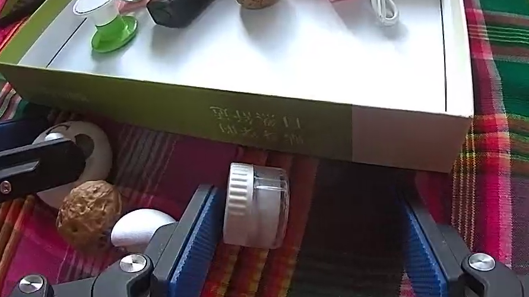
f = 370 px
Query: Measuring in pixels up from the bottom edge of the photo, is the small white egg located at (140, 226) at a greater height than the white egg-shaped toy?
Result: No.
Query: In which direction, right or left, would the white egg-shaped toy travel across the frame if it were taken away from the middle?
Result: Left.
